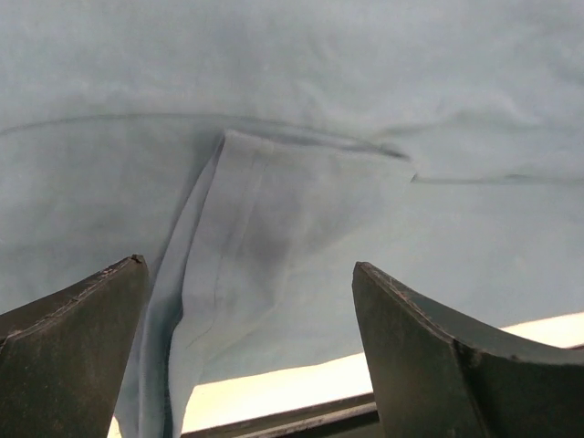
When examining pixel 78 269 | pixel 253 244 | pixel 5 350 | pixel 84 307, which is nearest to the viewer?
pixel 5 350

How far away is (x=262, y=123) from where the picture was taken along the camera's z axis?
208 mm

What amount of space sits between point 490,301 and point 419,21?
0.732 feet

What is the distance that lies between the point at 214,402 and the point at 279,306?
73 mm

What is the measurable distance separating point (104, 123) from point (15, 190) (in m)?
0.049

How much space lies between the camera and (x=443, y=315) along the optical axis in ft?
0.310

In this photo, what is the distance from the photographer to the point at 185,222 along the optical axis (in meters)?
0.203

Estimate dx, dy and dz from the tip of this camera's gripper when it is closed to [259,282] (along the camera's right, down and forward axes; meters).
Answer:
(-0.002, 0.019, 0.084)

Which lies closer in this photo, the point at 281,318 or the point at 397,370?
the point at 397,370

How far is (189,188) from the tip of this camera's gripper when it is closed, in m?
0.071

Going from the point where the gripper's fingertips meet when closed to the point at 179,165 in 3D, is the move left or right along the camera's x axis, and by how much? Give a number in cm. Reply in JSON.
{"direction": "left", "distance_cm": 3.9}

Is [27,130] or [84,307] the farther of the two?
[27,130]

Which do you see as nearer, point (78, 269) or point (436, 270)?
point (78, 269)

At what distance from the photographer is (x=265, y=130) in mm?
209

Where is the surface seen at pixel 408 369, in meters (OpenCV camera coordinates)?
(0.028, 0.036, 0.096)

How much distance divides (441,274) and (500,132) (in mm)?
107

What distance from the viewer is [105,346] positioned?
0.360 ft

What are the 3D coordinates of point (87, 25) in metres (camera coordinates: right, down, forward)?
(-0.087, -0.083, 0.161)

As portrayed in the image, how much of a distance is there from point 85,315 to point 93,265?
101 mm

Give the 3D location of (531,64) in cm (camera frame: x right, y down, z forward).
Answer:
(16.2, -10.5, 28.1)

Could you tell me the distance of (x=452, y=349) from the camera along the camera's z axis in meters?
0.074

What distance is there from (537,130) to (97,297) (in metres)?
0.317

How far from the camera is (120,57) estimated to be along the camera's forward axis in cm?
17.0

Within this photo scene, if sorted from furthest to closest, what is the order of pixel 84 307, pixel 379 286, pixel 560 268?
pixel 560 268 → pixel 379 286 → pixel 84 307

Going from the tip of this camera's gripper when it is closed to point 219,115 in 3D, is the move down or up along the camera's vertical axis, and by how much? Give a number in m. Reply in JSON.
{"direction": "up", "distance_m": 0.071}

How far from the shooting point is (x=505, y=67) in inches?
10.69

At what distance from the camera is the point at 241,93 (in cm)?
19.8
